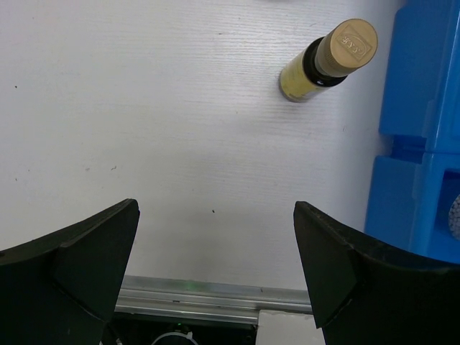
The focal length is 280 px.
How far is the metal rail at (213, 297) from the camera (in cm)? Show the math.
True size ≈ 5.1 cm
Edges: (212, 321), (215, 283)
Size in the image = sqrt((215 - 212)^2 + (321 - 283)^2) = 38 px
Distance = focal length * true size / size in the image = 280 * 5.1 / 38 = 37.6 cm
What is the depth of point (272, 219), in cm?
33.8
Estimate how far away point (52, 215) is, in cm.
35.0
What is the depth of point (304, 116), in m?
0.32
